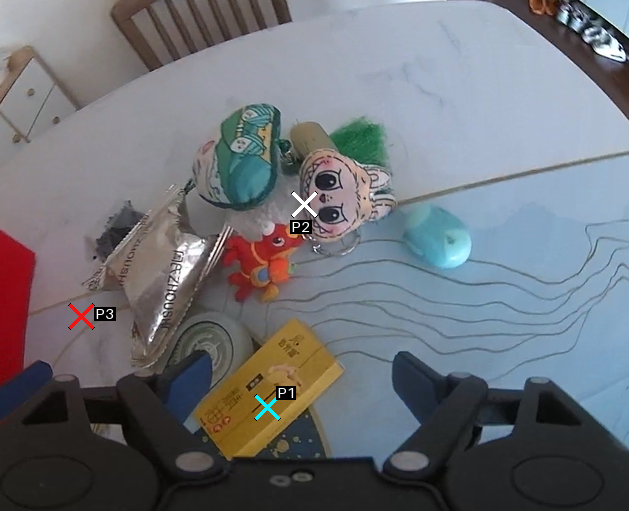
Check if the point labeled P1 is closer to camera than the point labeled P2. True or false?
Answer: True.
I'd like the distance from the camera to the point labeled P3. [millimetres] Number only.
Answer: 236
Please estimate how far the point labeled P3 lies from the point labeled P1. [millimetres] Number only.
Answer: 182
